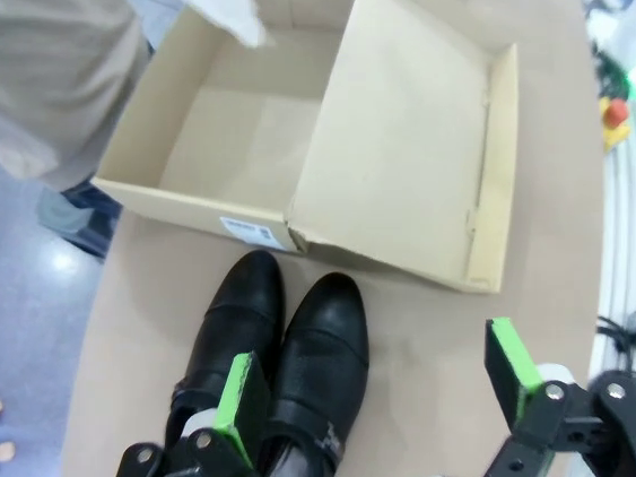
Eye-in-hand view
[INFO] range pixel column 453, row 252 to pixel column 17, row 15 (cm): 61.0
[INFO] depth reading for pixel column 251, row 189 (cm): 47.7
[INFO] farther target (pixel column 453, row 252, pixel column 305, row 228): pixel column 453, row 252
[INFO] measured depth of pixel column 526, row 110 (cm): 47.5
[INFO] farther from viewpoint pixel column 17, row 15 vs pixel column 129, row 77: pixel column 129, row 77
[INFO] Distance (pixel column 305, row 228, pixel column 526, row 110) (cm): 35.6
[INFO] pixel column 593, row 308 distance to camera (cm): 39.9
